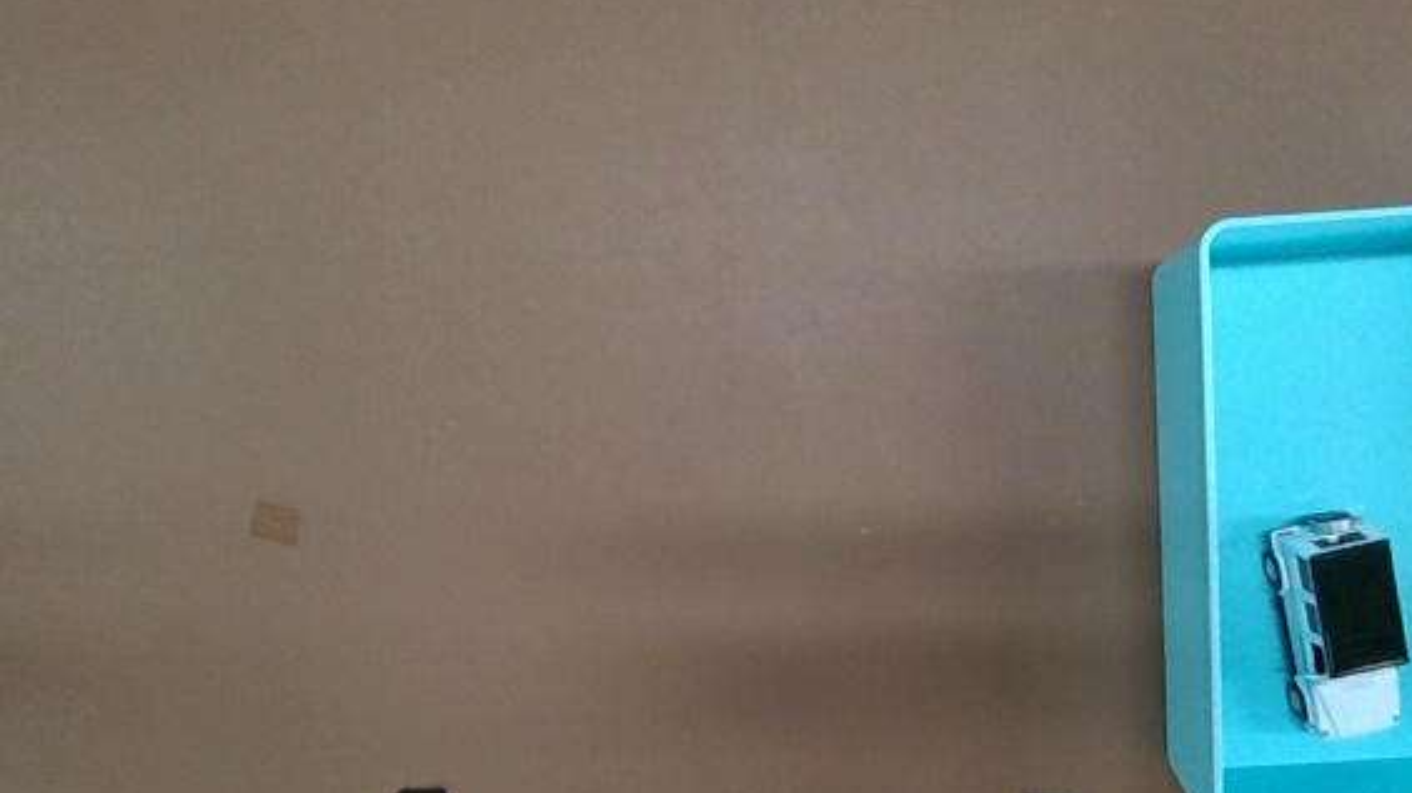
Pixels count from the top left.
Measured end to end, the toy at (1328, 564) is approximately 0.127 metres.
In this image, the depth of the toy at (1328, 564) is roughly 0.503 metres.
